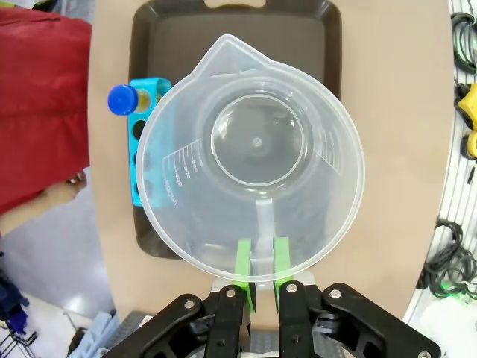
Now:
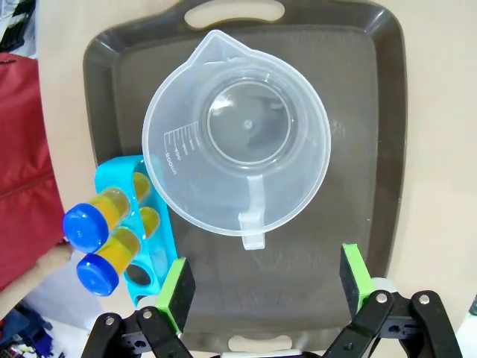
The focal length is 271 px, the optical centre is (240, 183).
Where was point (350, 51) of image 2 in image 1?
[306, 28]
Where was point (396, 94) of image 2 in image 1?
[334, 54]
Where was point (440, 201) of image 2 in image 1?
[378, 142]
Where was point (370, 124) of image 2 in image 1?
[317, 76]
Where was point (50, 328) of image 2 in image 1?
[26, 304]
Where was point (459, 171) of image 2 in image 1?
[393, 121]
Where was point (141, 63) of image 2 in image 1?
[171, 24]
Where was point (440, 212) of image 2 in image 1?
[378, 151]
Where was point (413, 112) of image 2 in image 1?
[351, 71]
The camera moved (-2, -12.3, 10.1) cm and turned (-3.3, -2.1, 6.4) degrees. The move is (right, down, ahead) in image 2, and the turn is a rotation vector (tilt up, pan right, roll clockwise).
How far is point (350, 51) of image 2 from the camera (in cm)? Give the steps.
In image 1: (306, 28)
Lens distortion: too large to triangulate
Depth ≈ 20.6 cm
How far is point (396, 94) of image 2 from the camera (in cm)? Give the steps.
In image 1: (334, 54)
Lens distortion: too large to triangulate
Depth ≈ 19.7 cm
